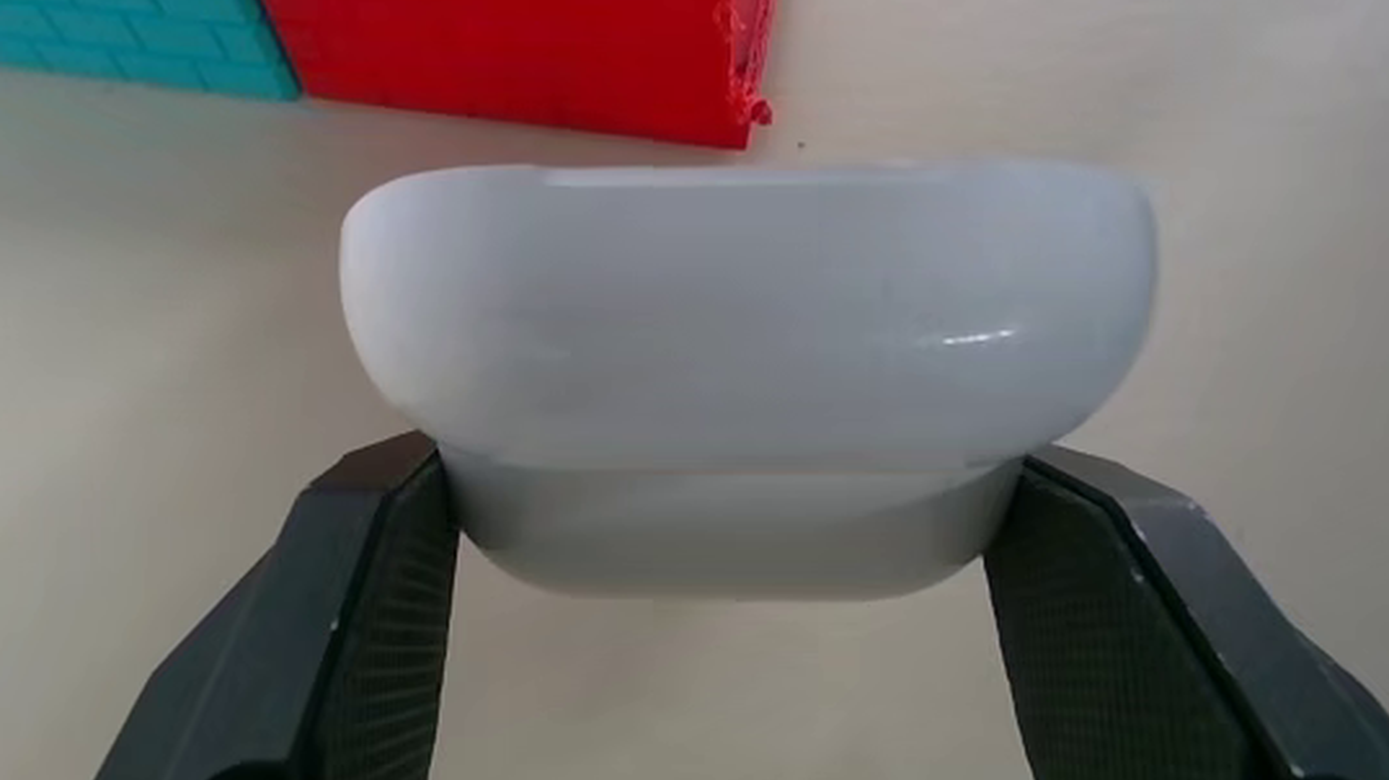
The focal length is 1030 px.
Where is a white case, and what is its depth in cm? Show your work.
Location: (747, 365)
Edge pixels: (379, 385), (1125, 377)
Apparent span = sqrt((1125 - 379)**2 + (385 - 377)**2) = 746 px
Actual span ~ 5.3 cm
Depth = focal length * actual span / apparent span = 1030 * 5.3 / 746 = 7.3 cm
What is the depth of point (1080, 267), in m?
0.071
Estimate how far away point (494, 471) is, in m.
0.083
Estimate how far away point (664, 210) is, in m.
0.071
